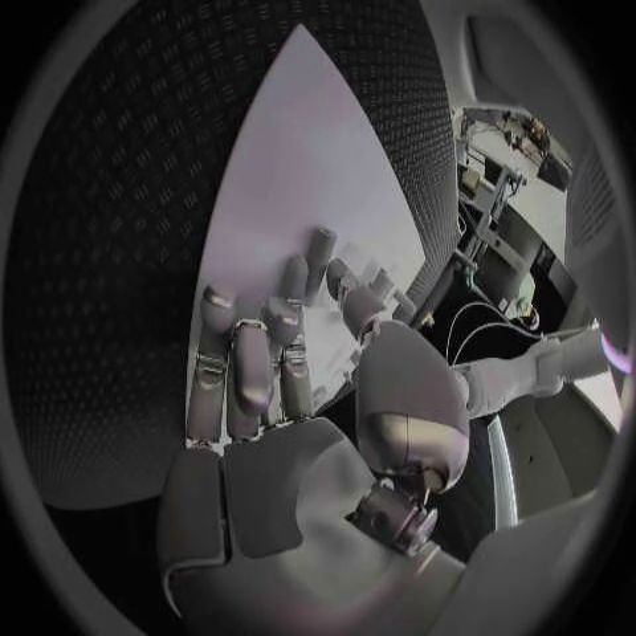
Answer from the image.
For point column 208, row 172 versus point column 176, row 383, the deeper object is point column 176, row 383.
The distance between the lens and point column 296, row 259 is 12.5 centimeters.
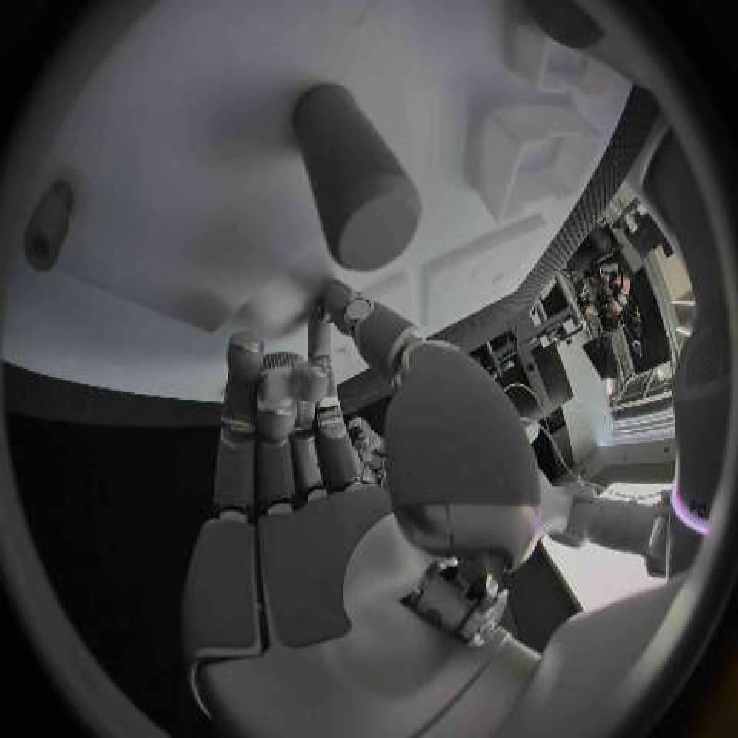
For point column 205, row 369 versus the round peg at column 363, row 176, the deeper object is point column 205, row 369.
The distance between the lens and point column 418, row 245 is 11.3 centimeters.
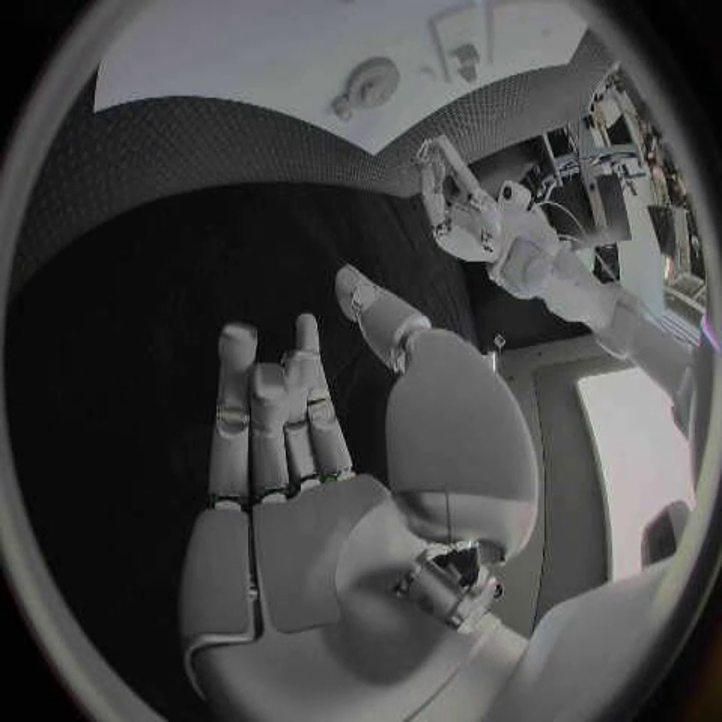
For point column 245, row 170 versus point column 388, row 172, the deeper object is point column 388, row 172.
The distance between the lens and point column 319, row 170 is 28.9 centimeters.
